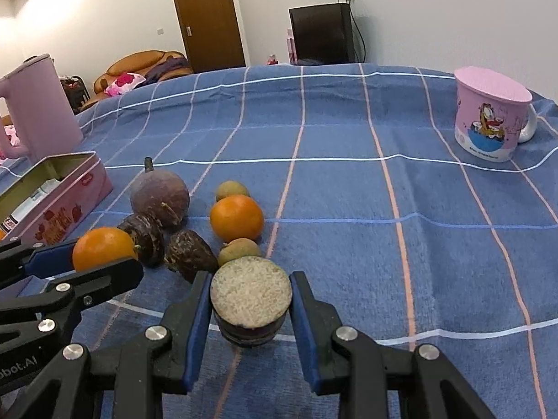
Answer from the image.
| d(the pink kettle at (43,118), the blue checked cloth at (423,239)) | 61.2 cm |
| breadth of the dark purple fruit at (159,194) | 4.7 cm |
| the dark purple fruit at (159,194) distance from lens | 20.1 cm |
